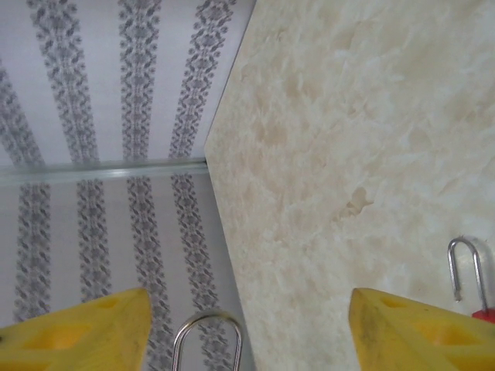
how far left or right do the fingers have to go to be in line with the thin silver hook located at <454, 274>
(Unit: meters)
0.185 meters to the right
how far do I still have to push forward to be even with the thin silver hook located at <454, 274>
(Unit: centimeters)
13.9 centimeters
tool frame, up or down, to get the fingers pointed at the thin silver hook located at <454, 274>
down
